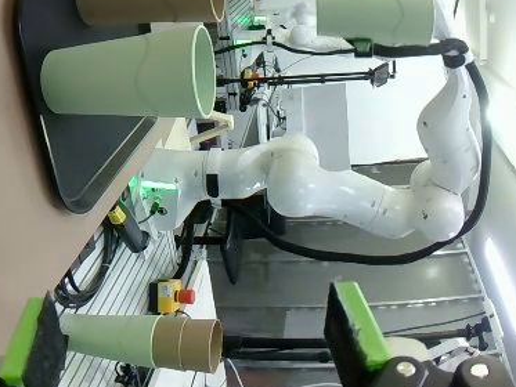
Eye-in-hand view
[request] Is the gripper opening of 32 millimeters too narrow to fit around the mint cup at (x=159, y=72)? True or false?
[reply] true
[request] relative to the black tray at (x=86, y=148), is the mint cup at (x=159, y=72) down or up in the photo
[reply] up
